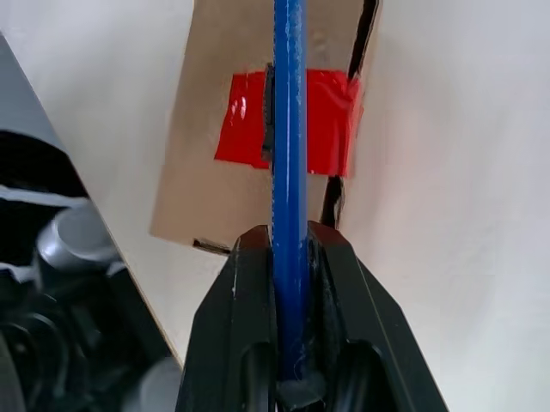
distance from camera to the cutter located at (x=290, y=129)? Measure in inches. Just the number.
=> 2.9
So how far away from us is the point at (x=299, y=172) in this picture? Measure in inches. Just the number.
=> 2.8
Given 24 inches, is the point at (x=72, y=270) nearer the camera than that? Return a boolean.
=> true
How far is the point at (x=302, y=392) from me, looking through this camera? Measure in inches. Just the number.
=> 2.6
